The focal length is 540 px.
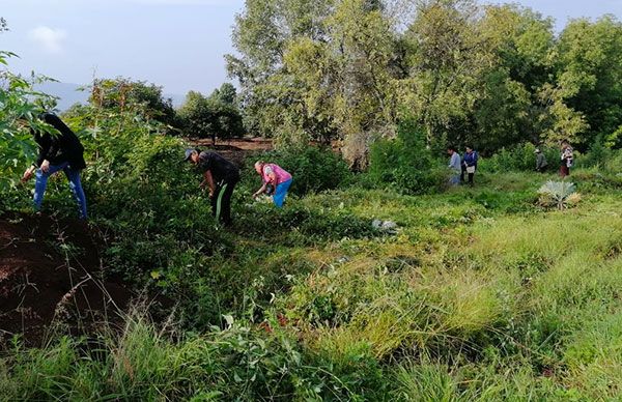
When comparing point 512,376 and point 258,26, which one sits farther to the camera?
point 258,26

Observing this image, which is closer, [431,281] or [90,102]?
[431,281]

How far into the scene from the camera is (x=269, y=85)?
81.6ft

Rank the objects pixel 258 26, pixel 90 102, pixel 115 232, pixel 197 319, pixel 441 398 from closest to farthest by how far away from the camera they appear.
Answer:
pixel 441 398 → pixel 197 319 → pixel 115 232 → pixel 90 102 → pixel 258 26

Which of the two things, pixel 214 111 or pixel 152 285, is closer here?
pixel 152 285

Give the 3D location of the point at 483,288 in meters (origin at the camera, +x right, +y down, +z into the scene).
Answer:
(1.52, 0.77, 4.75)

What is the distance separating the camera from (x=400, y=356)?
3957 millimetres

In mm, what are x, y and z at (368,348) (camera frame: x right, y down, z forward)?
(389, 999, 3646)

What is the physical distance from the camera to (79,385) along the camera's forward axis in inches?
119

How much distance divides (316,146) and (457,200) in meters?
5.21

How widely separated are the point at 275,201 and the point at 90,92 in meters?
3.47

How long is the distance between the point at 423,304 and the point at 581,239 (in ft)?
13.0

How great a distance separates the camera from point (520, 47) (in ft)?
94.6

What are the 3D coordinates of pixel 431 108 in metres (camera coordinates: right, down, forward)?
(4.06, -3.12, 18.11)

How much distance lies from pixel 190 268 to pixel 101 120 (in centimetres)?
297

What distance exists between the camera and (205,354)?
3.36m

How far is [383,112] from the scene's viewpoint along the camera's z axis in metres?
18.8

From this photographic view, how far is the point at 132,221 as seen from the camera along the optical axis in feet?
19.5

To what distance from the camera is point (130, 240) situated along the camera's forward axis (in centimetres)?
557

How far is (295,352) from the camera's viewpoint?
339 centimetres

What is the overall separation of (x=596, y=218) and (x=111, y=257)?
7720 millimetres

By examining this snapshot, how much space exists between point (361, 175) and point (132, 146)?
9042 mm

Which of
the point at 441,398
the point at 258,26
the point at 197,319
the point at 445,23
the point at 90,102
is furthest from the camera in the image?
the point at 258,26
